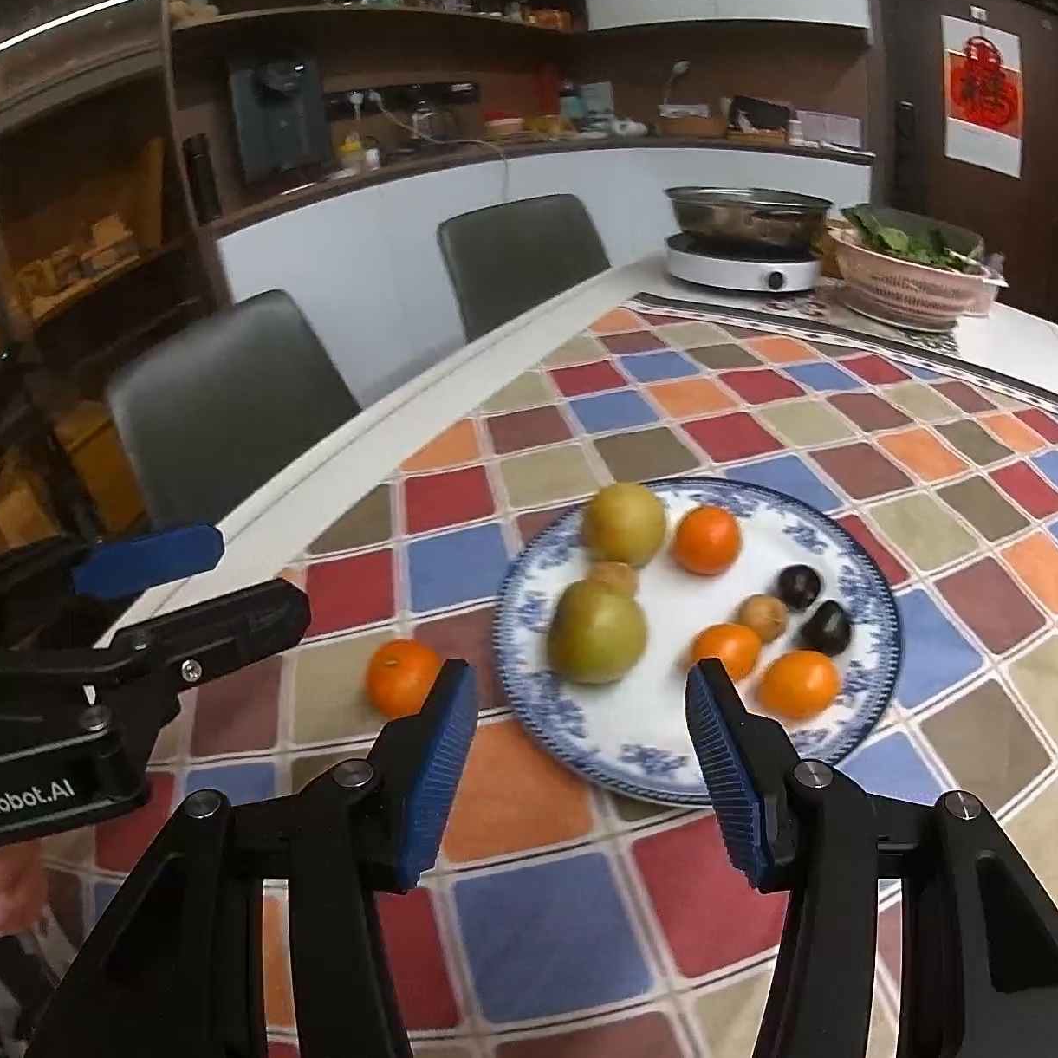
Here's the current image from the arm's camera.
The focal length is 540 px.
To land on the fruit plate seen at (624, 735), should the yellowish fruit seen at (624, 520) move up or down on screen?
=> Down.
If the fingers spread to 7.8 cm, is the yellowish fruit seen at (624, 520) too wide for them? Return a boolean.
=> False
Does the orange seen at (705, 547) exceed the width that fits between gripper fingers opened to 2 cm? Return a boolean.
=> True
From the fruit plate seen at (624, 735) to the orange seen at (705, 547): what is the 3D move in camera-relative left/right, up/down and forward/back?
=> Right: 4.9 cm; up: 8.2 cm; forward: 6.1 cm.
